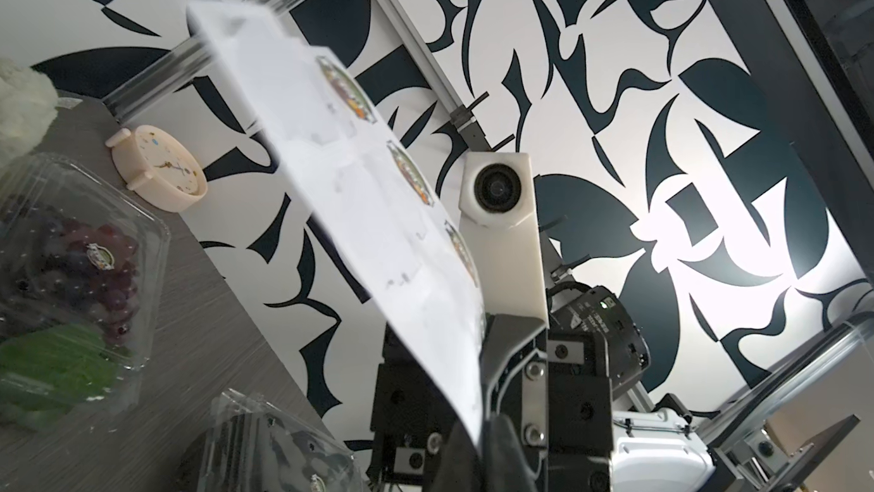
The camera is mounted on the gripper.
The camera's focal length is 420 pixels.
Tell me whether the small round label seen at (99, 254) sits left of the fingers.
Yes
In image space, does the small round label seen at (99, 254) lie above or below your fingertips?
Above
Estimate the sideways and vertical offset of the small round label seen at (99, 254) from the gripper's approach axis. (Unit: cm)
32.4 left, 11.4 down
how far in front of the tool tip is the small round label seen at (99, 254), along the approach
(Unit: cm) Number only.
24.4
